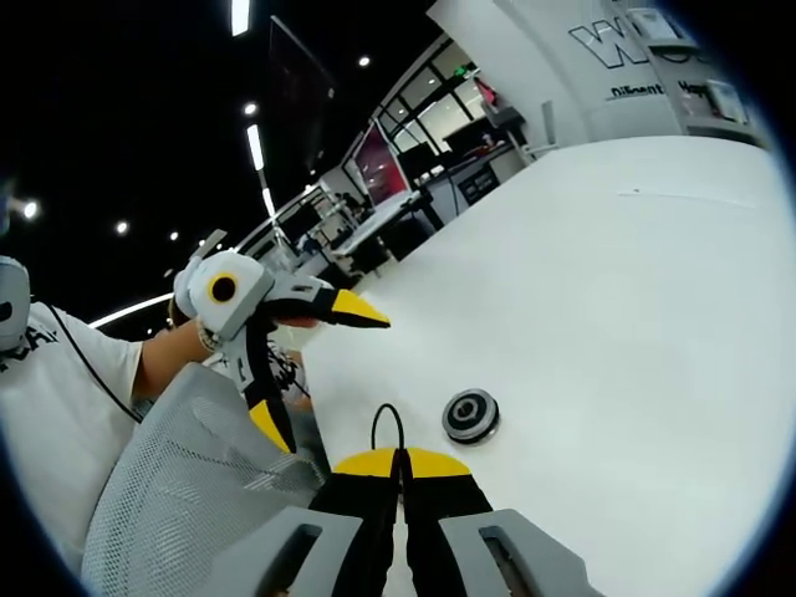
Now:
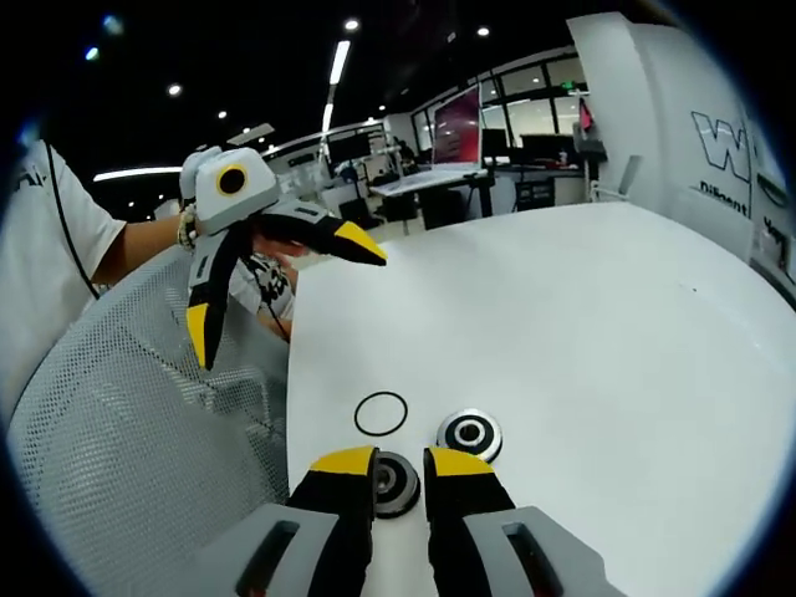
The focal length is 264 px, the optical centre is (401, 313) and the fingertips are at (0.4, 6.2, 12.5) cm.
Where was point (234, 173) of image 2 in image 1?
[221, 282]
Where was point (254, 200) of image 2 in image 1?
[253, 294]
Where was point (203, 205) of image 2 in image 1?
[210, 319]
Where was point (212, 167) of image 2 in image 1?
[199, 282]
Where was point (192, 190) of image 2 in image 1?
[191, 309]
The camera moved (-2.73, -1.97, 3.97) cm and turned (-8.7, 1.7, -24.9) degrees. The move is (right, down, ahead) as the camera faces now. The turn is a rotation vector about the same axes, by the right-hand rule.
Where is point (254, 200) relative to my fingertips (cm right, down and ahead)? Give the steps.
Same point in image 1: (253, 294)
Lens distortion: too large to triangulate
Depth by eye ~ 18.9 cm
Right of the camera ~ -12.9 cm
Down from the camera ~ -9.8 cm
Offset = (right, down, depth) - fingertips = (-12.9, -9.8, 18.9) - (0.4, 6.2, 12.5) = (-13.3, -16.0, 6.4) cm
Between the fingers? no
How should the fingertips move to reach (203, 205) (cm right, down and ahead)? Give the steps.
Same point in image 1: (210, 319)
Lens distortion: too large to triangulate
Depth by eye ~ 15.9 cm
Right of the camera ~ -16.4 cm
Down from the camera ~ -8.9 cm
Offset = (right, down, depth) - fingertips = (-16.4, -8.9, 15.9) - (0.4, 6.2, 12.5) = (-16.8, -15.1, 3.4) cm
Between the fingers? no
